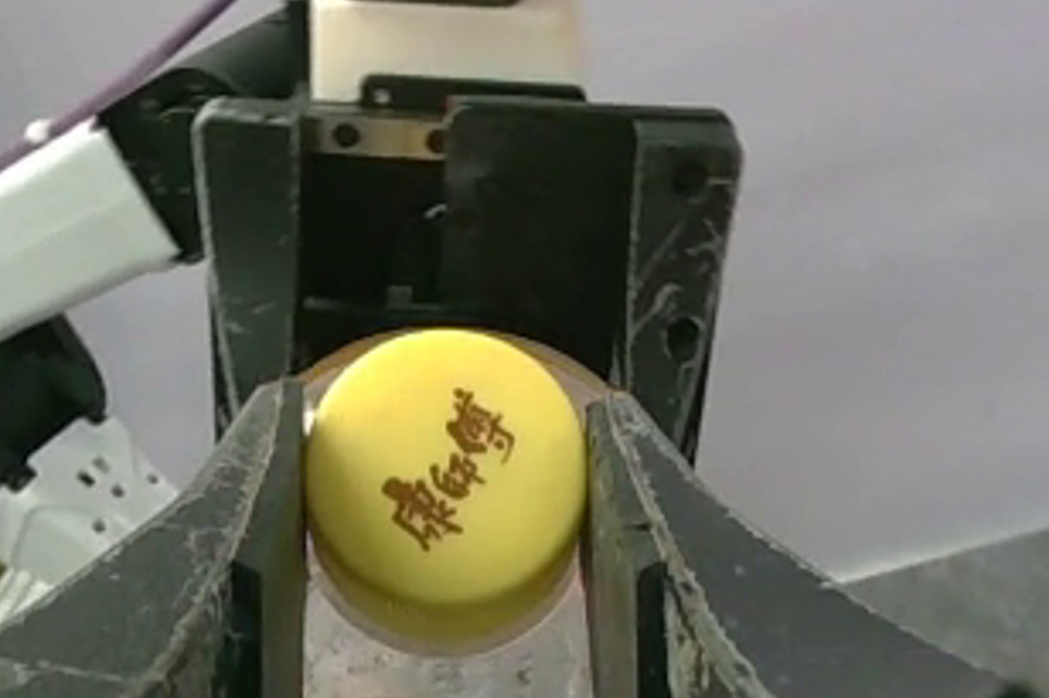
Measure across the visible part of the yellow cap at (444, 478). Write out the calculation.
True span ≈ 3.1 cm
Edges: (444, 331), (444, 645)
Span in pixels = 645 - 331 = 314 px
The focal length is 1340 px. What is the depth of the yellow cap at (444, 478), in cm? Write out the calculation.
Depth = focal length * true span / span in pixels = 1340 * 3.1 / 314 = 13.2 cm
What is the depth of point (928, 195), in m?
0.763
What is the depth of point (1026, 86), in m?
0.735
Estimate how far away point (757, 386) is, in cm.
81.9
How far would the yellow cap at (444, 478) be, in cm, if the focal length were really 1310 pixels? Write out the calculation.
Depth = focal length * true span / span in pixels = 1310 * 3.1 / 314 = 12.9 cm
